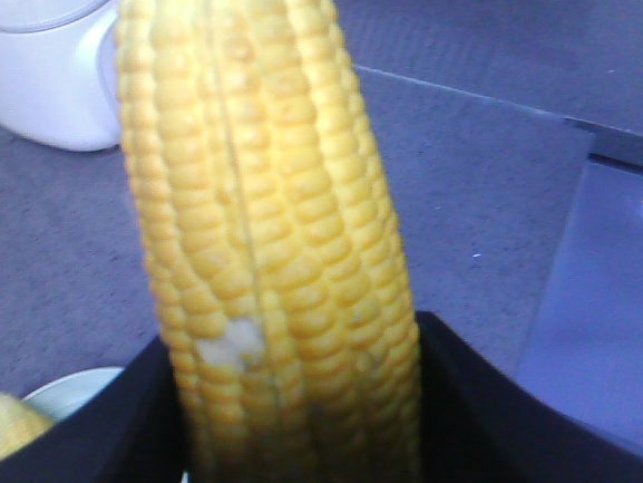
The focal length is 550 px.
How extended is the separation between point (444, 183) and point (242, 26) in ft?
1.64

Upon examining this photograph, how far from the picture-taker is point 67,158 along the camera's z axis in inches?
23.09

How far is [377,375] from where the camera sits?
0.316 feet

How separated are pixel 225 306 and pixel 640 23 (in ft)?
2.60

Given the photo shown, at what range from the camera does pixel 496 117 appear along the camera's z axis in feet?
2.03

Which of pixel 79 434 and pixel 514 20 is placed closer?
pixel 79 434

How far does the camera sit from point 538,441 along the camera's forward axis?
75mm

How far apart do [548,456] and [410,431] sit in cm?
3.5

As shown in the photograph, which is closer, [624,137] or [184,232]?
[184,232]

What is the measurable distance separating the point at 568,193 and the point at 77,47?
1.577ft

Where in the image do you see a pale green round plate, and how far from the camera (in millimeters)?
(67, 392), 412 millimeters

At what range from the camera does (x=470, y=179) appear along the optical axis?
56.6 cm

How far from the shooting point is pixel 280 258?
0.09 meters

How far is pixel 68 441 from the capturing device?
75 mm

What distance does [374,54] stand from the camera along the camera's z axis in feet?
2.27

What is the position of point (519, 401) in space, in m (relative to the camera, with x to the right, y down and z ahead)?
(0.029, 0.023, 0.085)

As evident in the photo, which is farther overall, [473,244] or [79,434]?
[473,244]

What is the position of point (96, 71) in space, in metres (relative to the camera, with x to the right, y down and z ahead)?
(-0.206, -0.155, 0.496)
